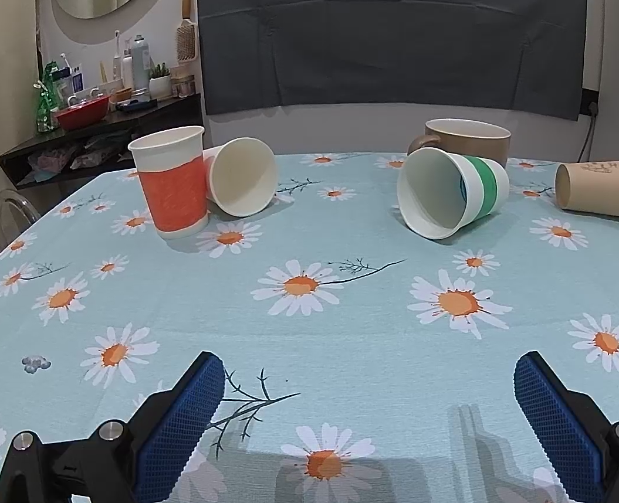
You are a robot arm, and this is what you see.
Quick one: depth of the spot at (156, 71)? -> The depth is 94.2 cm.
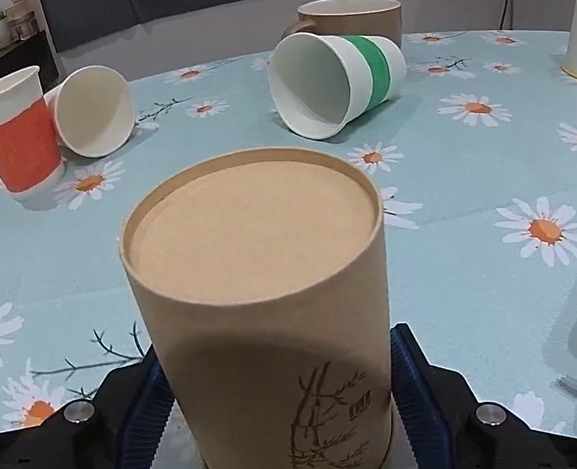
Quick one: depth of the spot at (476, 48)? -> The depth is 43.5 cm.
